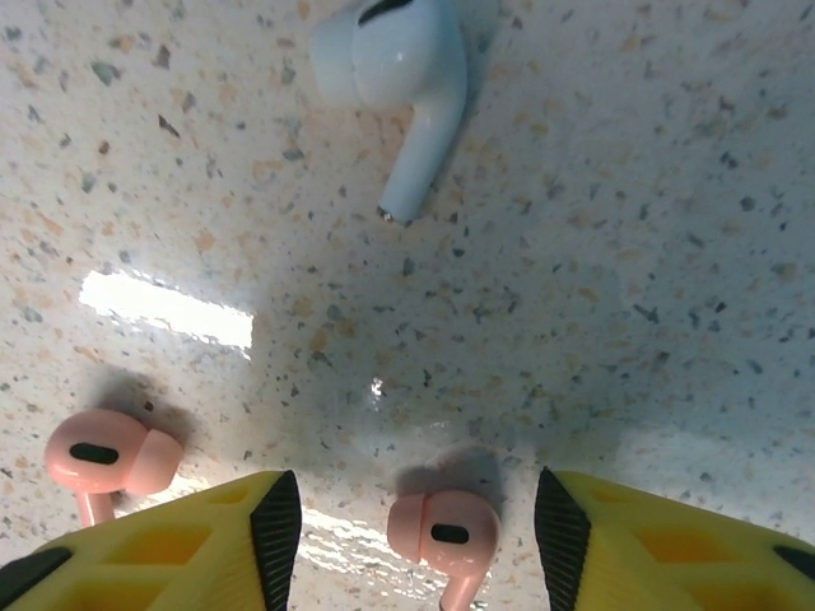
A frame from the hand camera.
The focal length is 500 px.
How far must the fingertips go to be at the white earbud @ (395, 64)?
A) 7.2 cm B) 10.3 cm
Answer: A) 7.2 cm
